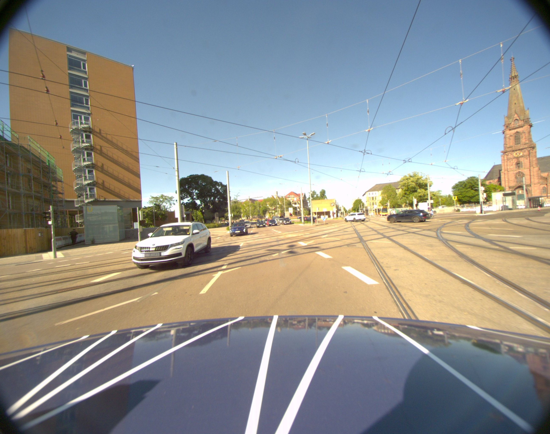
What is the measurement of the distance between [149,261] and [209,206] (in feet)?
233

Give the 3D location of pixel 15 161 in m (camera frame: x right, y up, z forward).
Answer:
(-27.56, 6.09, 20.43)

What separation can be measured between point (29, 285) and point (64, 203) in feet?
121

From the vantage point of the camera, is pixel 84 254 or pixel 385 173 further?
pixel 385 173

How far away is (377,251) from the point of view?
8.75 metres

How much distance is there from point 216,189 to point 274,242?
6973 cm

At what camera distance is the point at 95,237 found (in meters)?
20.9

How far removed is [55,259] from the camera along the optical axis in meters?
12.6

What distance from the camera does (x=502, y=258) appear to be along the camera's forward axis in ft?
21.0

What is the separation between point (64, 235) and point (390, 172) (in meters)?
35.5

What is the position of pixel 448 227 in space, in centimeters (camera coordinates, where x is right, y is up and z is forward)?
(1466, -74, 1642)

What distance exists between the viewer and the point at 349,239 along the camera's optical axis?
13.0 meters

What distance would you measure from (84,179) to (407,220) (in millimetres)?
57194

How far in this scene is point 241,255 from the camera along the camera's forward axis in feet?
30.4

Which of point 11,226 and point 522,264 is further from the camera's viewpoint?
point 11,226

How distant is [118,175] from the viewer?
41.7m

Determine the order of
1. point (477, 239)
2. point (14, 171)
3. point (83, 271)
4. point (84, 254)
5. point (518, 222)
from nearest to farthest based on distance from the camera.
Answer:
1. point (83, 271)
2. point (477, 239)
3. point (84, 254)
4. point (518, 222)
5. point (14, 171)

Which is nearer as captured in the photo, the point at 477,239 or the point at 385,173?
the point at 477,239

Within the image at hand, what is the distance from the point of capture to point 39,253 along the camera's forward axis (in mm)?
15787

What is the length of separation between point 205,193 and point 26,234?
56019mm

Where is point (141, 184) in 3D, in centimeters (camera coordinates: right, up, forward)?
(-3105, 808, 4445)

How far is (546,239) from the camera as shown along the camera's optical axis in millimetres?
9045

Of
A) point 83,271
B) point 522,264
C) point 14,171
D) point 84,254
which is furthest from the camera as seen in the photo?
point 14,171
